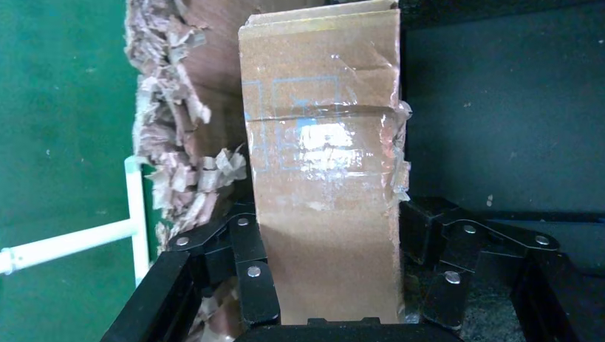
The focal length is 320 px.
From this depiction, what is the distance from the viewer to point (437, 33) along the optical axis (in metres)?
0.306

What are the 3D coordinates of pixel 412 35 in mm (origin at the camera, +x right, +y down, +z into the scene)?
(108, -133, 313)

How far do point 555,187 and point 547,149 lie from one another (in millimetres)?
36

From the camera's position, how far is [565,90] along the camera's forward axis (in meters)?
0.279

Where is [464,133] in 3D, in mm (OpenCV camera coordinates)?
(157, -37, 310)

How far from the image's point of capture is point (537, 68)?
0.929 ft

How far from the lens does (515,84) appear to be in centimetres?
29.0

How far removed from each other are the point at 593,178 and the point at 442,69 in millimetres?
163

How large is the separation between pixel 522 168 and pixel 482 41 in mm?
123

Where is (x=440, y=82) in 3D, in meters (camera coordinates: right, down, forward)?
(0.134, -0.086, 0.311)

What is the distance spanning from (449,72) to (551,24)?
8.7 centimetres

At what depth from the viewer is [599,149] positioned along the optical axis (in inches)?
10.91

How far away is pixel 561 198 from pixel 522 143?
61mm

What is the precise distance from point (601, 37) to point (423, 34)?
0.142 m

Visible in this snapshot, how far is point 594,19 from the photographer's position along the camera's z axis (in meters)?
0.266

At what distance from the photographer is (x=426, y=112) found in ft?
1.046

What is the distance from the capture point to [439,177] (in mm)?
324

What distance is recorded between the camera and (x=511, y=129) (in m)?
0.297
